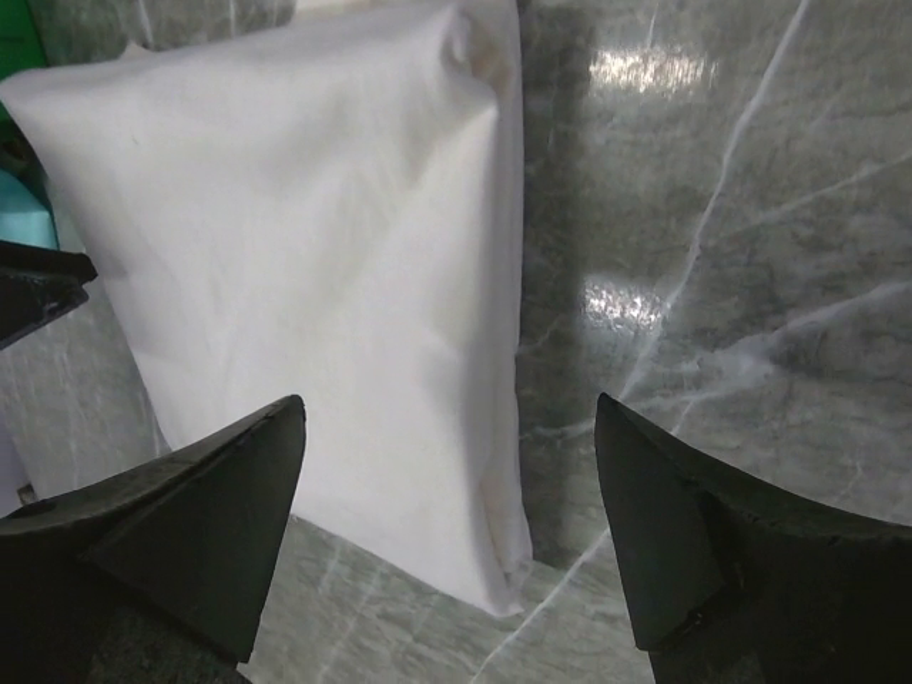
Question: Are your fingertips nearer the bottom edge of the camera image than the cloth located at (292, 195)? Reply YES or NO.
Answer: YES.

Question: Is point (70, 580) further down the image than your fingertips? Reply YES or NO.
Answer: YES.

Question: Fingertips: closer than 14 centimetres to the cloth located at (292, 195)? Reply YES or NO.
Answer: YES.

